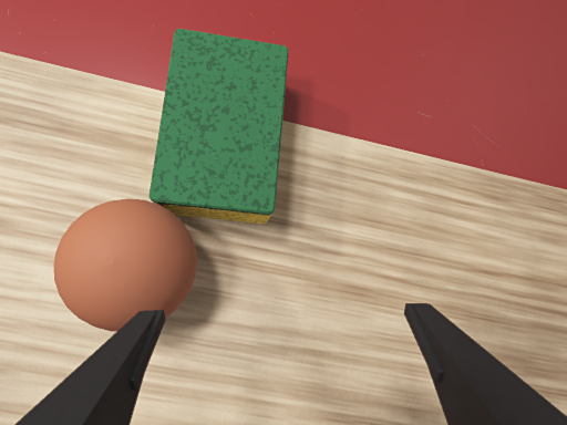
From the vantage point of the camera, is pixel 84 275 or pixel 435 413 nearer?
pixel 84 275

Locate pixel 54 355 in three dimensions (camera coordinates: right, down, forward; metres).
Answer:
(-0.128, 0.080, 0.205)

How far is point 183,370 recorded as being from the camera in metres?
0.21

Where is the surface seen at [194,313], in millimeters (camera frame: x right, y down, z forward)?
(-54, 61, 219)

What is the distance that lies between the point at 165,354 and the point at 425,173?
20.7cm

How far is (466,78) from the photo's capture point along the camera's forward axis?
10.91 inches

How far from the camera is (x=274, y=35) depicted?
0.26 m

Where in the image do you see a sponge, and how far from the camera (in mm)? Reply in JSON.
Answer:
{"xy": [220, 127], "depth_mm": 200}

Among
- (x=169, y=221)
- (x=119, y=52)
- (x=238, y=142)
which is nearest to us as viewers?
(x=169, y=221)

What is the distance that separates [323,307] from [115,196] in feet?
0.48

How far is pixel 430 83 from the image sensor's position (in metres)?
0.27

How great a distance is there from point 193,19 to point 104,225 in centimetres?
16.8

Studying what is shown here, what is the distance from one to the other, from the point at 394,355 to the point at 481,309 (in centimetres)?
6.9

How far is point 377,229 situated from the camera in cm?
24.5

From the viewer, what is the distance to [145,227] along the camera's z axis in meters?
0.17

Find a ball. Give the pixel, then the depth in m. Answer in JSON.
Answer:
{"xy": [124, 262], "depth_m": 0.156}

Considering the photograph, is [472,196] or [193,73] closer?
[193,73]

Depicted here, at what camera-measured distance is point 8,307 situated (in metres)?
0.21

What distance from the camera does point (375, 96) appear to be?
0.864 ft
